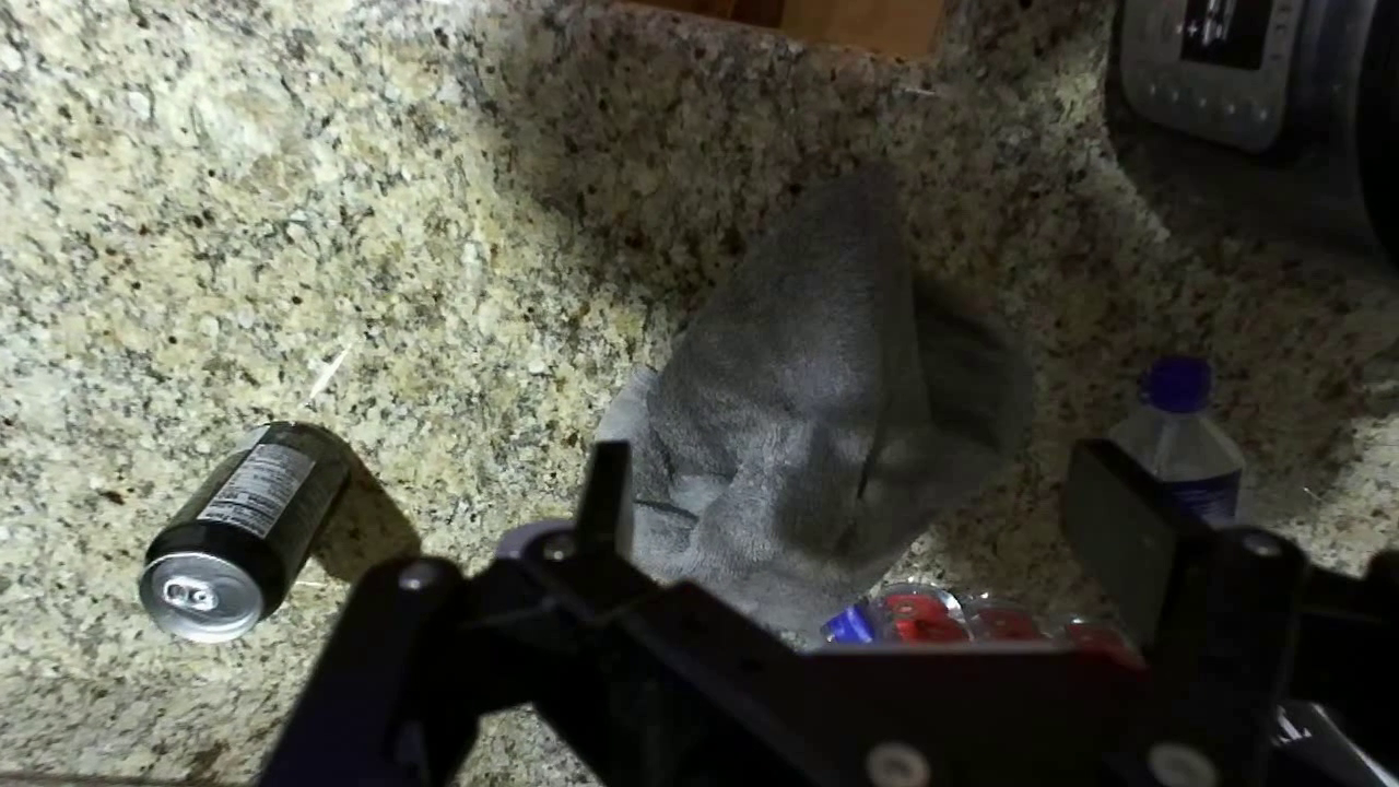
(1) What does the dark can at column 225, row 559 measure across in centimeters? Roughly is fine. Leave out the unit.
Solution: 6
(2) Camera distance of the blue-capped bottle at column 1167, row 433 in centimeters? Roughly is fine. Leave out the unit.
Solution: 47
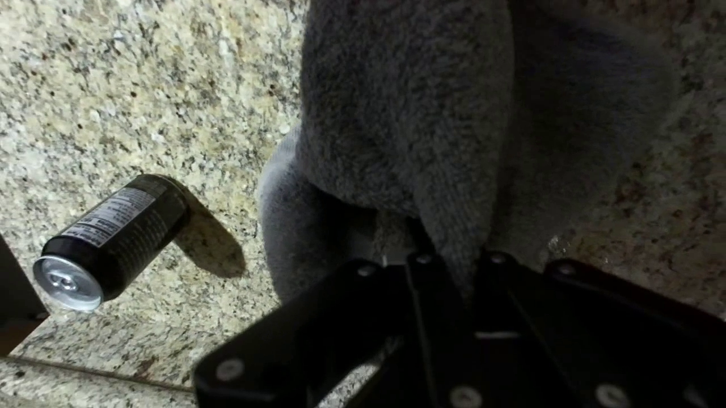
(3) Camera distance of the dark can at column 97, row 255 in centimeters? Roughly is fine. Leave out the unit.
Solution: 31
